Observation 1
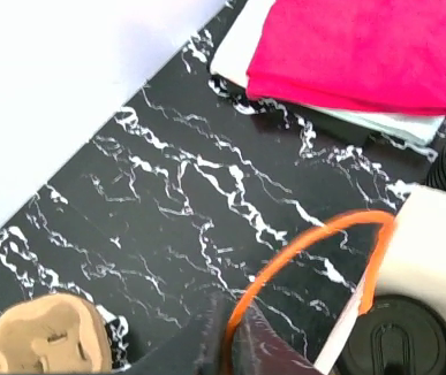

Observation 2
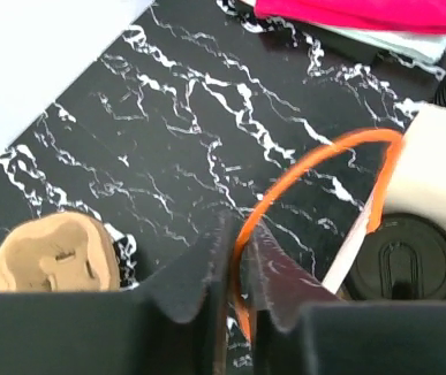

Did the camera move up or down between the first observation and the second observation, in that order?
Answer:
Down
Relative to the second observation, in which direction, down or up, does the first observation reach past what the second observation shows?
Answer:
Up
